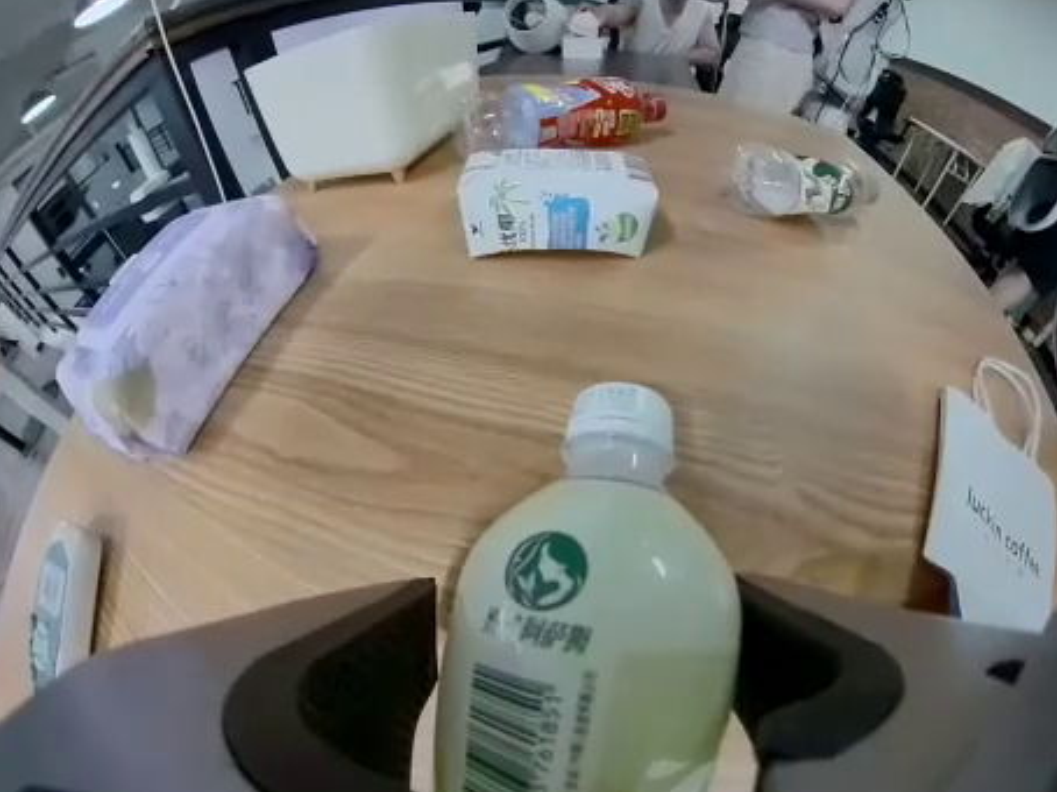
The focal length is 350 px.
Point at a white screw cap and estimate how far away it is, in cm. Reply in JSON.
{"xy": [620, 420], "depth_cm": 9.8}
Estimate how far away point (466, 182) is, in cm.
14.8
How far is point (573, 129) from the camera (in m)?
0.266
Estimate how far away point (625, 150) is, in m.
0.306
